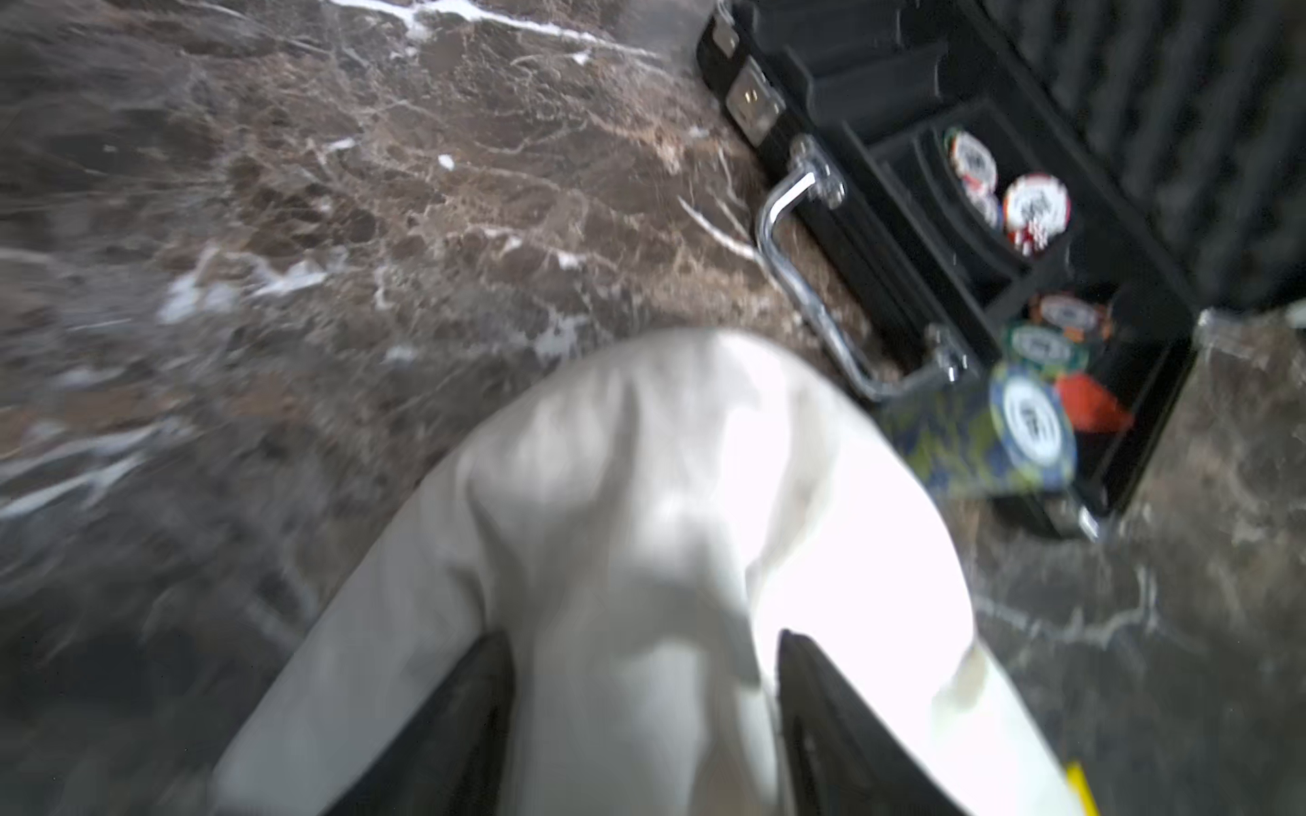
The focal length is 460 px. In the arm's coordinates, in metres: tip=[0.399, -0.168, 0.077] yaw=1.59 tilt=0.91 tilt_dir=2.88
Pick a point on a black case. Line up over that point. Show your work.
Black case: pixel (1145, 100)
Spot straight below the gripper: (577, 632)
Error right in the image ~ 0.313 m
Error up in the image ~ 0.269 m
Image right, in the arm's axes = (cos(yaw), sin(yaw)) = (cos(1.59), sin(1.59)) = (-0.019, 1.000)
Image up, in the arm's axes = (-sin(yaw), cos(yaw)) = (-1.000, -0.019)
Move = error right * image right + error up * image up = 0.313 * (-0.019, 1.000) + 0.269 * (-1.000, -0.019) = (-0.275, 0.308) m
New position = tip + move = (0.399, -0.168) + (-0.275, 0.308) = (0.124, 0.140) m
Distance to move = sqrt((-0.275)**2 + 0.308**2) = 0.413 m
Lined up before moving (within 0.02 m)? 0.413 >= 0.02, so no
